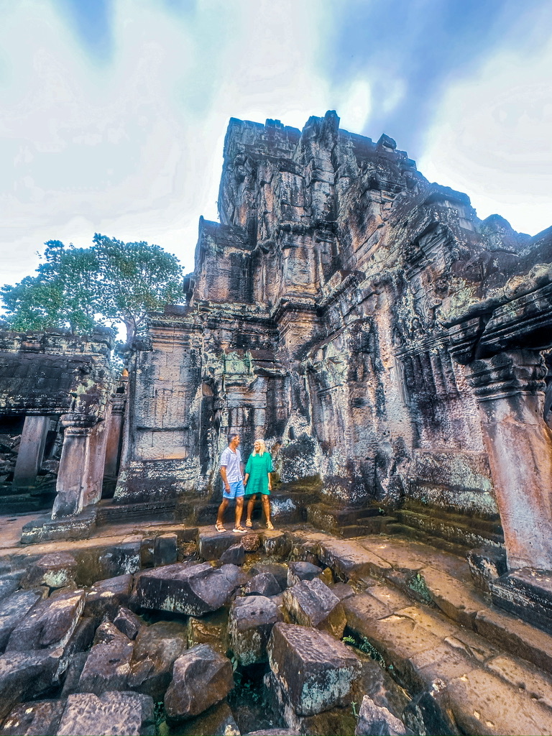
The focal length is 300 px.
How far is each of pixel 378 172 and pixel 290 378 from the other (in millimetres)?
5116

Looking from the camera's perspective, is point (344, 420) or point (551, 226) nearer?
point (551, 226)

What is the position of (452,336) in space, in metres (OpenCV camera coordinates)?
(1.57, -0.28, 2.68)

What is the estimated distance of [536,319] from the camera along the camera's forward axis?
2129 millimetres

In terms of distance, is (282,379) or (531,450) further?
(282,379)

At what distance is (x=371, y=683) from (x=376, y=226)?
6.74m

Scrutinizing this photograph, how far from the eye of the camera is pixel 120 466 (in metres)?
5.52

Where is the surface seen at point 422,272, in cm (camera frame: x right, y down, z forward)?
(219, -143, 448)

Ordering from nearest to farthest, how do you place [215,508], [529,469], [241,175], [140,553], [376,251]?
[529,469]
[140,553]
[215,508]
[376,251]
[241,175]

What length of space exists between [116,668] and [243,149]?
13.9 metres

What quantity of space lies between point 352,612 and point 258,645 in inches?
32.1

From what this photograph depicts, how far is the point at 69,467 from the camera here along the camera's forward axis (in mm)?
4582

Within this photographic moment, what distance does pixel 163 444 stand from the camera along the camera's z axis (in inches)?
229

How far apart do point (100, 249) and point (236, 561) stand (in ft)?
67.8

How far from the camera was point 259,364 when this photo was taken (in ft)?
20.0

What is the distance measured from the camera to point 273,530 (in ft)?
14.8

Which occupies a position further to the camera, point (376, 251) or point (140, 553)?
point (376, 251)

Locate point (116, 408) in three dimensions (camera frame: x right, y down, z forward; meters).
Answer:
(-3.70, 0.94, 6.97)

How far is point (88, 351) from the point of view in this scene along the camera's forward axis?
901 cm

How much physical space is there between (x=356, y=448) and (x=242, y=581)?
259 cm

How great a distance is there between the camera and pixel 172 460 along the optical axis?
5766mm

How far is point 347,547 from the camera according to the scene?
3590 mm

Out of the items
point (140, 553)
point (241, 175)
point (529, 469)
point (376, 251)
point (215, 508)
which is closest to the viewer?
point (529, 469)
